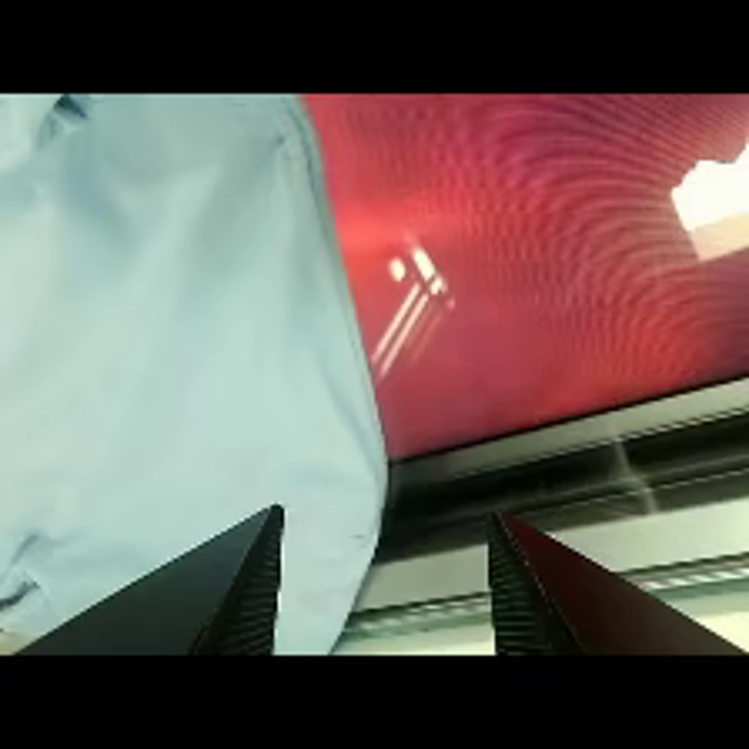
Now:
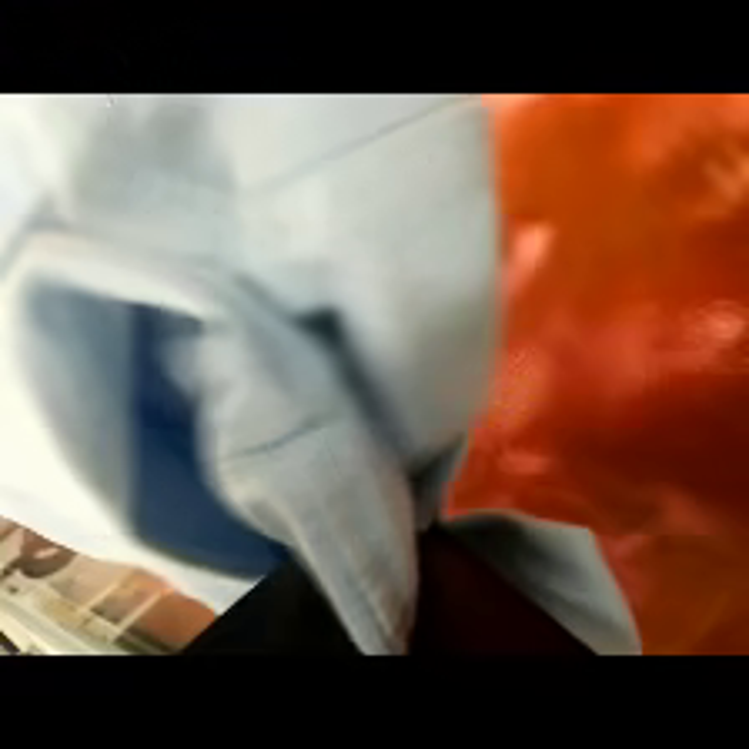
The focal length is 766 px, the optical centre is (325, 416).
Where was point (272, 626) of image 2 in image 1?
on the gripper
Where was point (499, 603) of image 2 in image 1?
on the gripper
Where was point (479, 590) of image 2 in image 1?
on the gripper
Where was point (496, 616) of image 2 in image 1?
on the gripper
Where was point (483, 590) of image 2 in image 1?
on the gripper
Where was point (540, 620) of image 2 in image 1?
on the gripper
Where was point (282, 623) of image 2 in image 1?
on the gripper
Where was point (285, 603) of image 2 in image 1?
on the gripper
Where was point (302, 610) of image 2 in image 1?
on the gripper
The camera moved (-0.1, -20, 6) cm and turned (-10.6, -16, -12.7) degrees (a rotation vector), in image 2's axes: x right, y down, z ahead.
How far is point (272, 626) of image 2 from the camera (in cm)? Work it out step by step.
Same point in image 1: it moves with the camera, so can't triangulate
Depth by eye ≈ 10.8 cm
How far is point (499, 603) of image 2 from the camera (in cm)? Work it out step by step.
Same point in image 1: it moves with the camera, so can't triangulate
Depth by eye ≈ 11.6 cm
